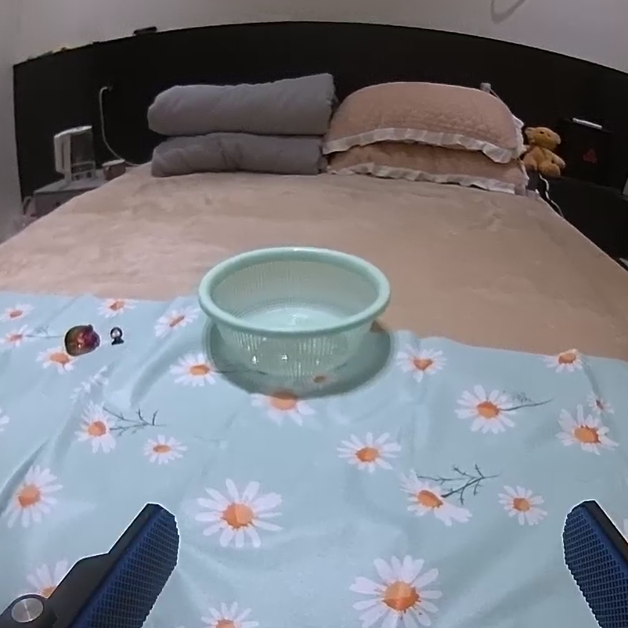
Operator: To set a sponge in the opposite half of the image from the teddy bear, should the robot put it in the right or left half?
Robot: left
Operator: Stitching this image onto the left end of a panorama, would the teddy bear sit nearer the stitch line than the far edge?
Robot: yes
